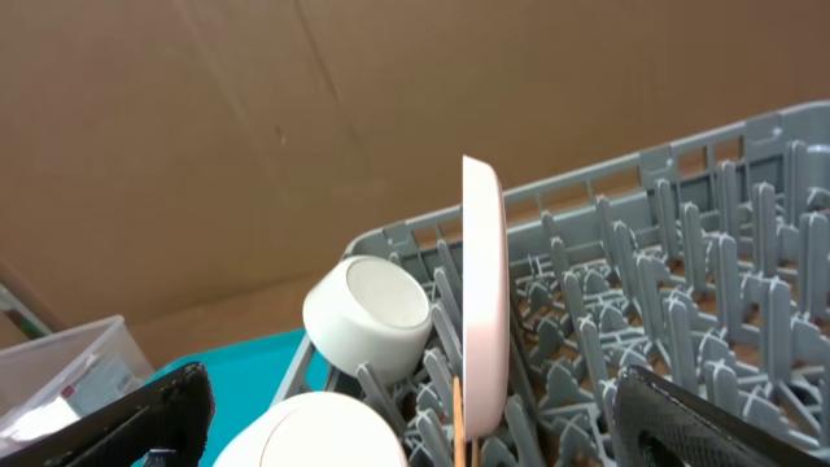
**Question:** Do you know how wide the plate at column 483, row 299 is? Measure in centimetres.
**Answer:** 2 cm

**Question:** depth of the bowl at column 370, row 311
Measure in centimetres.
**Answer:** 33 cm

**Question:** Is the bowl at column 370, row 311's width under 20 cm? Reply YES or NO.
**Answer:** YES

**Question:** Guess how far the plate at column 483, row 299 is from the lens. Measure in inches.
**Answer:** 8 in

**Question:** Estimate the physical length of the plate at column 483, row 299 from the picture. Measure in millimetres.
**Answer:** 146 mm

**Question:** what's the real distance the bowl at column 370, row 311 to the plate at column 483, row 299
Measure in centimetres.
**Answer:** 15 cm

